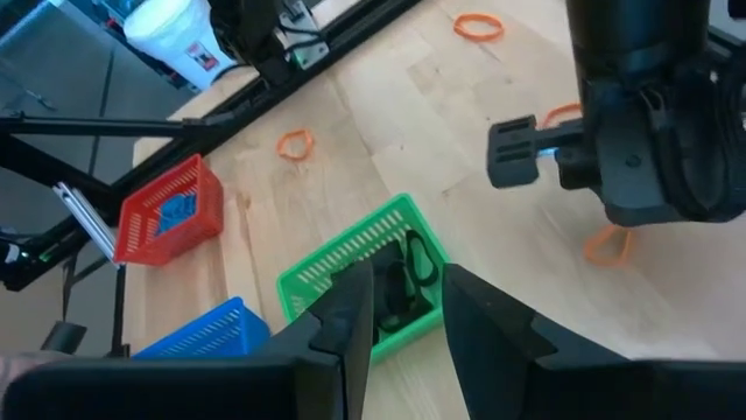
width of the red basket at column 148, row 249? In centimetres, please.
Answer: about 16.3 cm
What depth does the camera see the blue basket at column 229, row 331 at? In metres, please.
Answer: about 0.406 m
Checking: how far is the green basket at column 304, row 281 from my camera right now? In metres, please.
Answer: about 0.372 m
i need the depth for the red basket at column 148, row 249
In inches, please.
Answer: about 19.5 in
